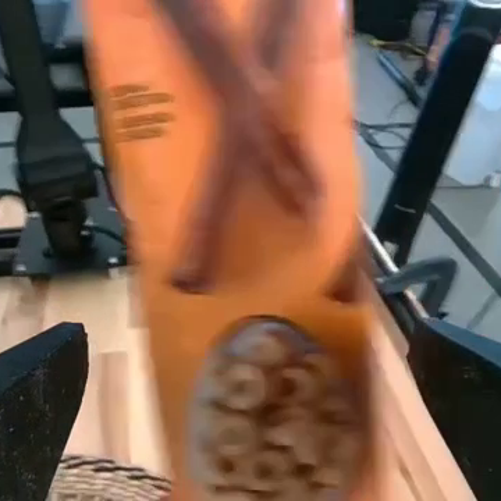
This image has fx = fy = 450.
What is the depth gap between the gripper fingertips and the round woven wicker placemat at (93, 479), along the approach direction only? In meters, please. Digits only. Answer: 0.181
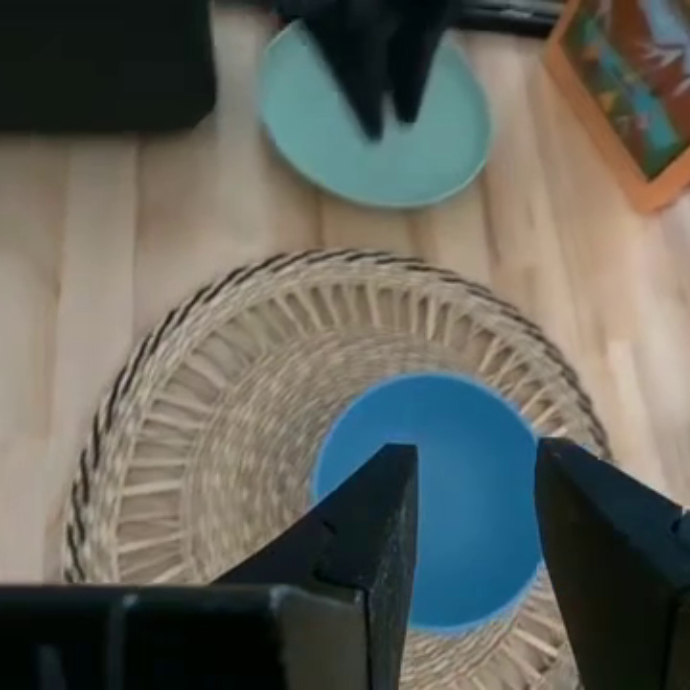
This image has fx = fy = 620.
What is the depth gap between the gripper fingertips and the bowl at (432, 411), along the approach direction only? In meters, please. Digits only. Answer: 0.271
